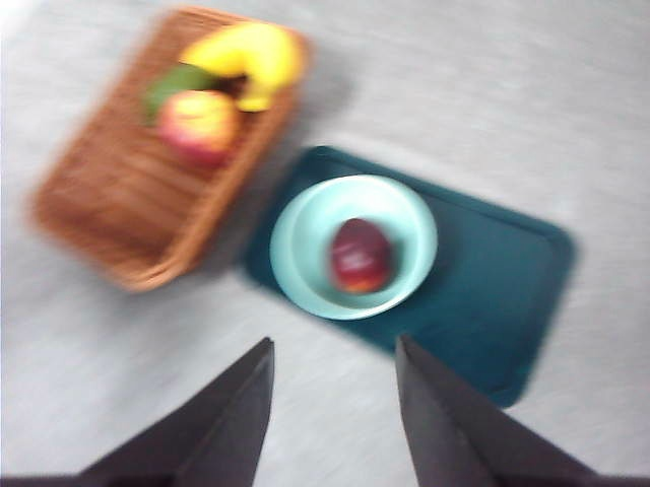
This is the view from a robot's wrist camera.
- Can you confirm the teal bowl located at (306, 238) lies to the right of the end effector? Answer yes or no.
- No.
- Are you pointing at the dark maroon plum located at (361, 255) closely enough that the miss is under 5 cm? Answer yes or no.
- No.
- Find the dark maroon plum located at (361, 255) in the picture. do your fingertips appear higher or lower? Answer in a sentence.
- The fingertips are lower in the picture.
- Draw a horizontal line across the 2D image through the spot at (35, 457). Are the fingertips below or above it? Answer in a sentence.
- In the 2D image, the fingertips are above the spot at (35, 457).
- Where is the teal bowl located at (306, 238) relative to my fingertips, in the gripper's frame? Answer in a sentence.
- It's 2.3 cm left, 6.7 cm down and 26.1 cm forward in the gripper's frame.
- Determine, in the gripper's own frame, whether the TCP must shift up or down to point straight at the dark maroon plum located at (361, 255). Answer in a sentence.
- It's down.
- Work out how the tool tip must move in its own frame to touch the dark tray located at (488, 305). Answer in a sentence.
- Measured from the fingertips in the gripper's own frame, the dark tray located at (488, 305) lies 12.6 cm right, 11.1 cm down and 22.5 cm forward.
